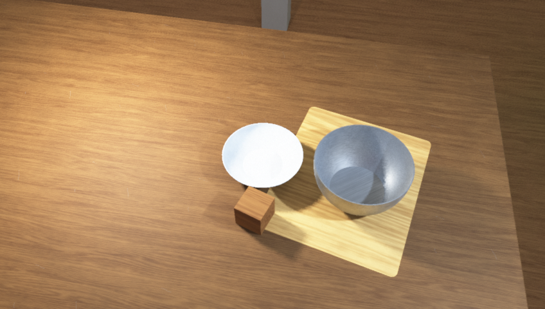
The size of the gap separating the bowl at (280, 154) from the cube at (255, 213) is 0.7 cm.
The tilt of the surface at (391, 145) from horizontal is 80 deg.
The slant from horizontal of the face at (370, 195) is 0 deg.
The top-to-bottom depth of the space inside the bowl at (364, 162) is 8.4 cm.
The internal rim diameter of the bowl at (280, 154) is 15.2 cm.
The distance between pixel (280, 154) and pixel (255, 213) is 17.1 cm.
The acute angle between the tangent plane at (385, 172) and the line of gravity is 38 deg.
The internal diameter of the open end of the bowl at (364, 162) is 17.2 cm.
